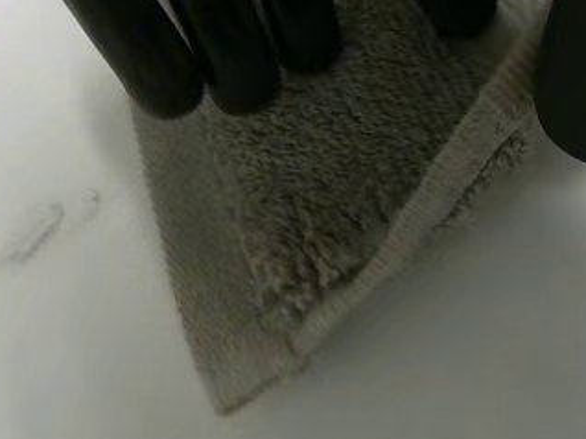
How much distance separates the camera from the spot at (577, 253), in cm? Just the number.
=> 11.2
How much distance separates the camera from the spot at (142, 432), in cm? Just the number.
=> 12.9
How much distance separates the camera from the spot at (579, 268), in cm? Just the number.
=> 11.1
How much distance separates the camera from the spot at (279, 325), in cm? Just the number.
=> 12.8
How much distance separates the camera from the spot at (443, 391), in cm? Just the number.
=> 11.2
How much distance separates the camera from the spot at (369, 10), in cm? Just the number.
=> 15.1
